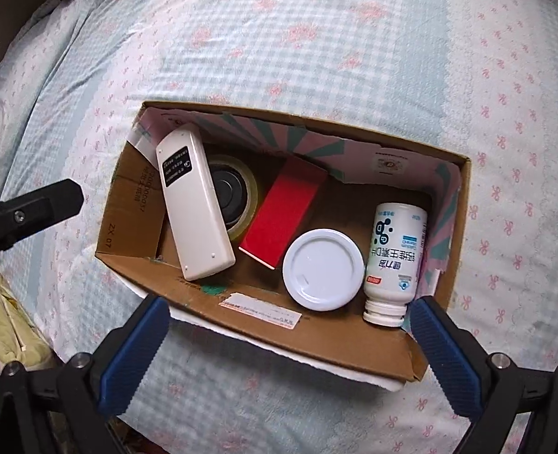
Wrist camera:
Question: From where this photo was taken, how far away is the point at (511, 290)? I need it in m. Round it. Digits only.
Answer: 0.23

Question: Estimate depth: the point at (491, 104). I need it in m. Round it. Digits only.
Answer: 0.25

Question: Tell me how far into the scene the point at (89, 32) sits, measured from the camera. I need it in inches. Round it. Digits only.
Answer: 20

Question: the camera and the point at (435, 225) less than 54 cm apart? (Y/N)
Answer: Y

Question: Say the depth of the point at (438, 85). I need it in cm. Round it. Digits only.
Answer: 27

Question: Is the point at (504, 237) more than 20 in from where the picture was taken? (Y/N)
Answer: N

